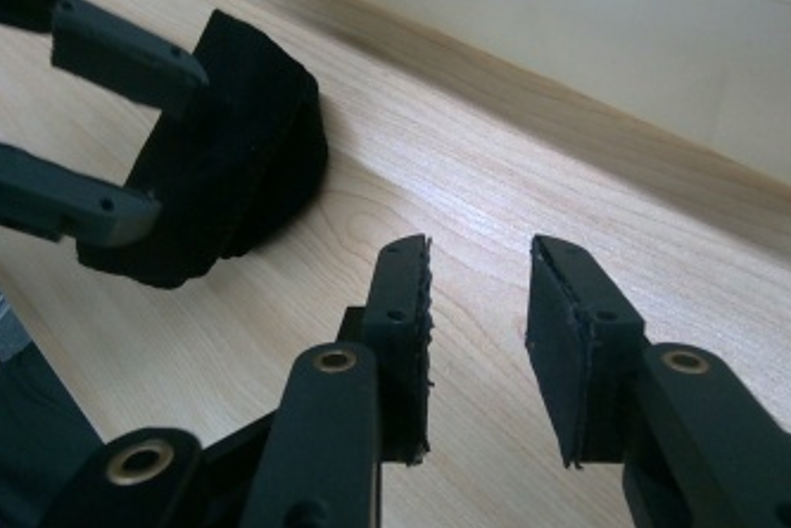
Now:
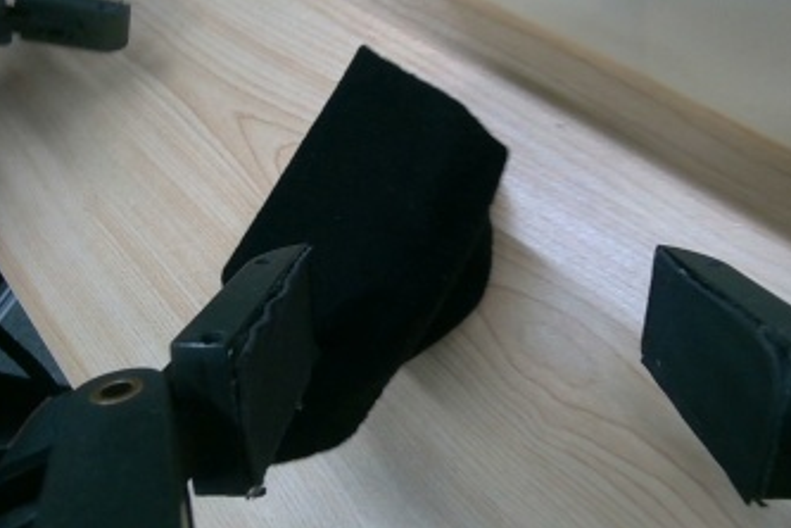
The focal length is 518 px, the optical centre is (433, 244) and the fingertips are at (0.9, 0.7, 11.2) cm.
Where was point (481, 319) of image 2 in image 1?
[321, 215]
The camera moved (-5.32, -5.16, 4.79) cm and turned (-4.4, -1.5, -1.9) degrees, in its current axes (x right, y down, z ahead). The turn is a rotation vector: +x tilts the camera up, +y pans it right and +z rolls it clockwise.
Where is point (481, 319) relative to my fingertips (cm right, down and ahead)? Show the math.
Match in image 1: (321, 215)
Lens distortion: small
Corrected for the turn = (321, 215) rotated by (4.4, 1.5, 1.9) degrees = (336, 172)
Parallax in y = 172 - 319 = -147 px
Pixels from centre = 172 - 244 = -72 px
Depth = (focal length × move down - pixels from centre × move ahead) / parallax = (518 × (-5.16) - (-72) × 4.79) / (-147) = (-2672.88 - (-344.88)) / (-147) = -2328 / (-147) = 15.8 cm
Right of the camera = (x - centre x) × depth / focal length = (481 - 433) × 15.8 / 518 = 1.5 cm
Down from the camera = (y - centre y) × depth / focal length = (319 - 244) × 15.8 / 518 = 2.3 cm
From the fingertips = (right, down, depth) - fingertips = (1.5, 2.3, 15.8) - (0.9, 0.7, 11.2) = (0.6, 1.6, 4.6) cm
Between the fingers? no
